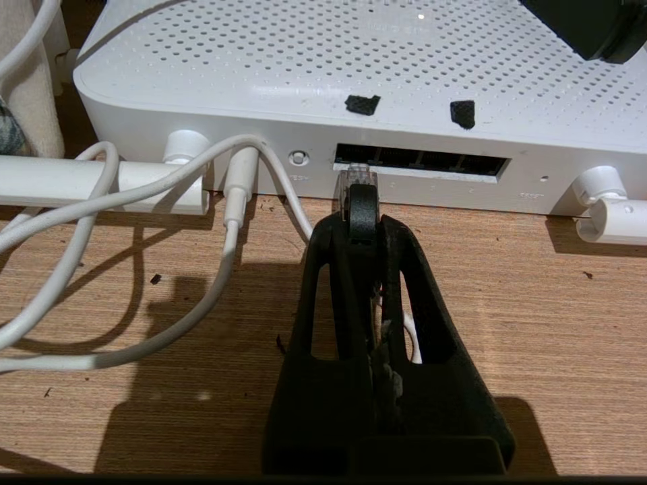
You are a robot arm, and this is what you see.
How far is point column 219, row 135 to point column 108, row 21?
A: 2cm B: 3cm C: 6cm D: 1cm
C
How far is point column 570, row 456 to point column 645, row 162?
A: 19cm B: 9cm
B
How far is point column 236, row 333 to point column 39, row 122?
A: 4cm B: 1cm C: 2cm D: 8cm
D
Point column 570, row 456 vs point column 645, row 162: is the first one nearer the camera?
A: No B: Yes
B
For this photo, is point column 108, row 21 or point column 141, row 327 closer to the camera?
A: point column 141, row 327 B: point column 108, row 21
A
